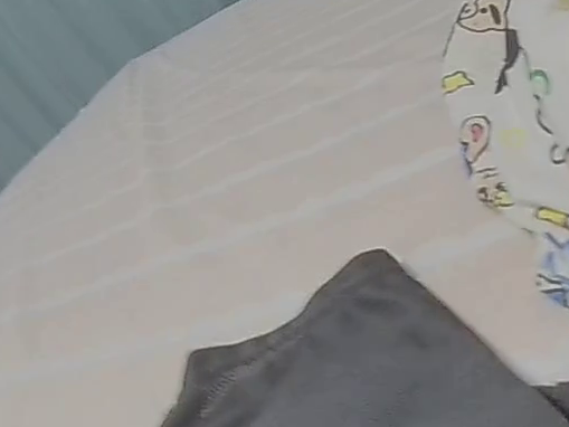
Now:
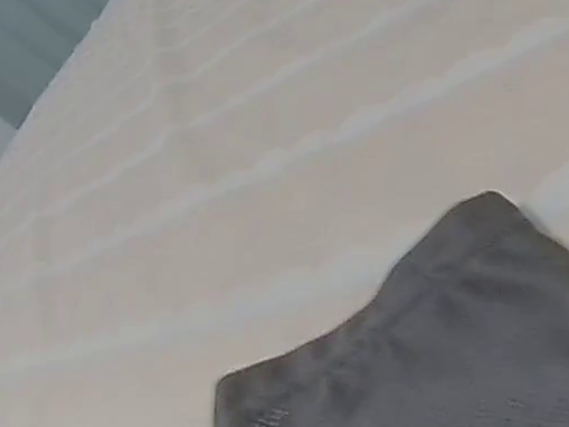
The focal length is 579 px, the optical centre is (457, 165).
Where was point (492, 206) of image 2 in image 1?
[380, 256]
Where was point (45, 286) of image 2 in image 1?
[26, 320]
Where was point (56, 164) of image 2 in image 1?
[40, 227]
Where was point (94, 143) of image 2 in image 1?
[80, 212]
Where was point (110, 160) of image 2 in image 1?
[96, 226]
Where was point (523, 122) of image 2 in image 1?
[414, 212]
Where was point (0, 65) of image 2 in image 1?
out of view
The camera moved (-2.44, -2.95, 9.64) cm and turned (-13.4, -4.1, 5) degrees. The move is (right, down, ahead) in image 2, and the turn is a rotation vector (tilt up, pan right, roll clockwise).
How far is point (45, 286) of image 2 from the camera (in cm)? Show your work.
Match in image 1: (26, 320)
Lens distortion: too large to triangulate
Depth ~ 36.6 cm
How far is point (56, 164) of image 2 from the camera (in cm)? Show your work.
Match in image 1: (40, 227)
Lens distortion: too large to triangulate
Depth ~ 54.6 cm
